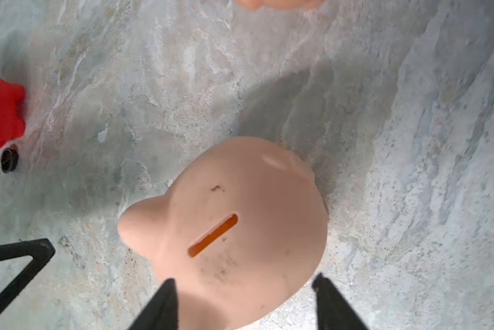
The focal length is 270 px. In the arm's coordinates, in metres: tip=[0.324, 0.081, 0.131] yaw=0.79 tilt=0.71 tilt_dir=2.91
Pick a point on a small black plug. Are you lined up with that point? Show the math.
Small black plug: at (10, 159)
Spot straight below the gripper: (275, 263)
Offset right in the picture: about -0.425 m
Offset up in the picture: about 0.061 m
Picture right, in the arm's axes = (cos(yaw), sin(yaw)) = (cos(0.79), sin(0.79)) = (0.704, 0.710)
Picture up, in the arm's axes = (-sin(yaw), cos(yaw)) = (-0.710, 0.704)
Move = offset right * picture right + offset up * picture up = -0.425 * (0.704, 0.710) + 0.061 * (-0.710, 0.704) = (-0.343, -0.259) m
Target = tip + move = (0.324, 0.081) + (-0.343, -0.259) = (-0.019, -0.178) m
Distance to move = sqrt((-0.343)^2 + (-0.259)^2) = 0.430 m
Lined up (within 0.02 m)? 0.430 >= 0.02, so no
